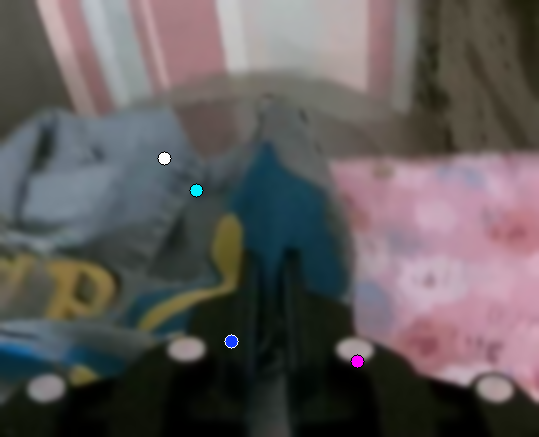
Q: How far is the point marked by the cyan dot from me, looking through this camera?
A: Approx. 9.8 inches
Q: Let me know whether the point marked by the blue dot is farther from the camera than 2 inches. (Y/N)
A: Y
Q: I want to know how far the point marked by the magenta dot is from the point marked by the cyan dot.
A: Approx. 7.5 inches
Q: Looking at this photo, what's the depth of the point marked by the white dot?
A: Approx. 10.0 inches
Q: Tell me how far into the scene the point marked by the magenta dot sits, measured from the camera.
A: Approx. 2.8 inches
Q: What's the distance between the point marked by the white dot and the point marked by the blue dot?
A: Approx. 7.4 inches
